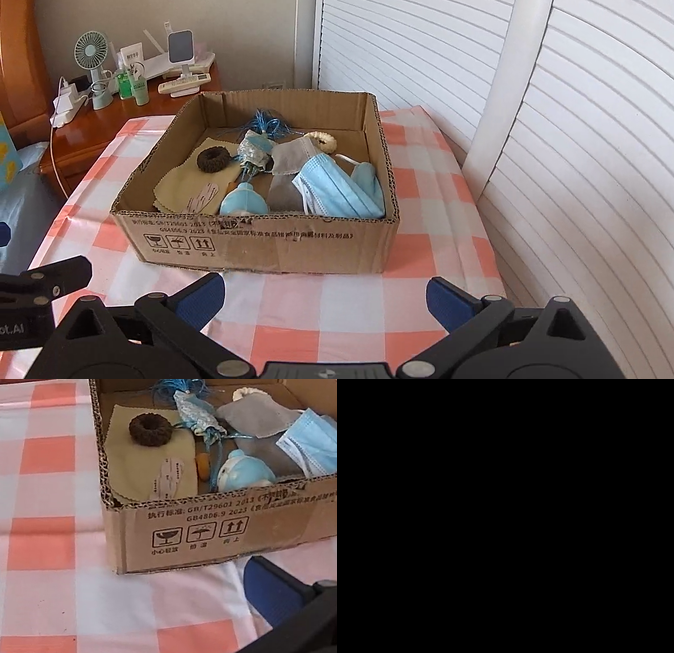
- camera depth of the blue tassel near column 178, row 384: 0.435 m
- closer one (the cardboard box near column 252, row 529, the spot at pixel column 275, row 470): the cardboard box near column 252, row 529
- depth gap the brown scrunchie near column 150, row 430 vs the spot at pixel column 240, row 549: 0.056 m
- depth at the blue plush near column 241, row 471: 0.300 m
- the yellow cloth near column 147, row 465 distance from viewpoint: 0.350 m
- distance from the cardboard box near column 252, row 529 to the brown scrunchie near column 150, row 430: 0.141 m
